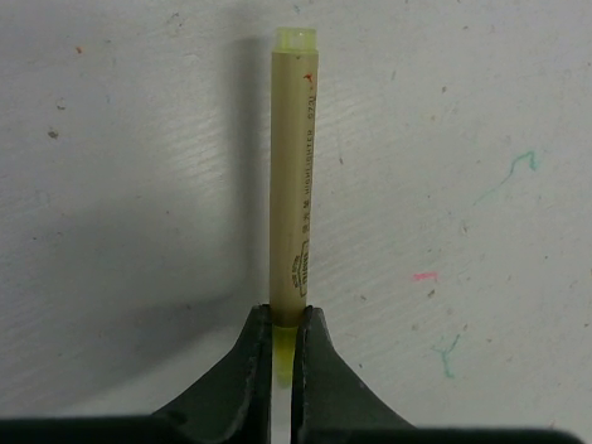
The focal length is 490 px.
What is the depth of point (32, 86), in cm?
11.2
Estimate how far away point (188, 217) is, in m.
0.141
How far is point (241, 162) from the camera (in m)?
0.142
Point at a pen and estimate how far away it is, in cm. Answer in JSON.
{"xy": [294, 99], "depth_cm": 11.7}
